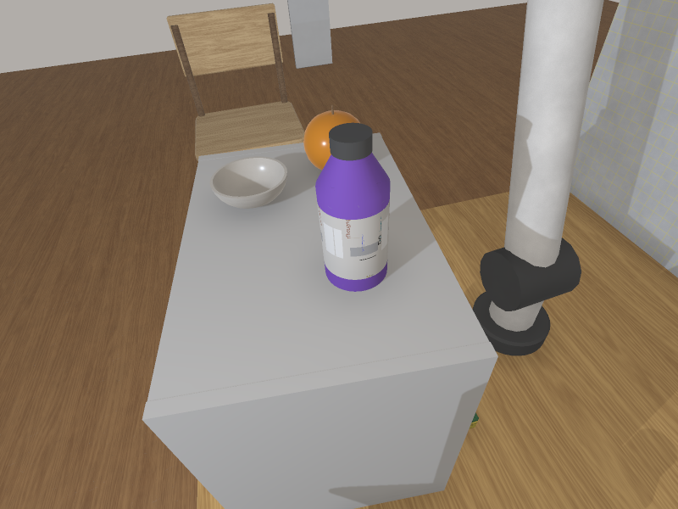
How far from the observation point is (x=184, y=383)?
0.28 meters

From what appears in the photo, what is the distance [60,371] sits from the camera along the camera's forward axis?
53.38 inches

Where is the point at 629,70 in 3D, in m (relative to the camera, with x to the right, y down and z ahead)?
(0.544, -0.344, 0.727)

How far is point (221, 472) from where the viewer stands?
1.126 ft

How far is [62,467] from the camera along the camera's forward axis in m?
1.12

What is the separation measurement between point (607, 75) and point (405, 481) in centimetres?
83.5

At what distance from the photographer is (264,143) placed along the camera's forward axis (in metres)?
1.52

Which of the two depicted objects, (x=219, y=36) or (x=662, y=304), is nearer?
(x=662, y=304)

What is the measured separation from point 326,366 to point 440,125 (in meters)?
2.54

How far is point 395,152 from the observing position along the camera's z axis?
2328 millimetres

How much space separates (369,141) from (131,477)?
1.24 m

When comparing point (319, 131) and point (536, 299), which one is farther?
point (536, 299)

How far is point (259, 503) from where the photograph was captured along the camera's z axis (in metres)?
0.41

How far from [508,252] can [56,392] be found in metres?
1.48

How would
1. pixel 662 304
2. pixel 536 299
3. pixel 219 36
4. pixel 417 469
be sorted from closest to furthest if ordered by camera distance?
pixel 417 469 → pixel 536 299 → pixel 662 304 → pixel 219 36

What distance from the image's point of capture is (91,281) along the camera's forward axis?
5.496 feet

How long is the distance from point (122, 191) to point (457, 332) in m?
2.34

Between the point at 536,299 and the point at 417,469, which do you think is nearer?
the point at 417,469

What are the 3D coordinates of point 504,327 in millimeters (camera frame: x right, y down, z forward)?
(265, 117, 621)

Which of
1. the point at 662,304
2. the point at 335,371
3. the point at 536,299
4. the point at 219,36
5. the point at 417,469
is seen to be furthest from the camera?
the point at 219,36

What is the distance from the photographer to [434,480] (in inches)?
18.03

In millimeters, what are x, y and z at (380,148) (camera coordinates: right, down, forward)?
(54, -140, 514)

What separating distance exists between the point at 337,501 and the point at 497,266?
0.37 meters
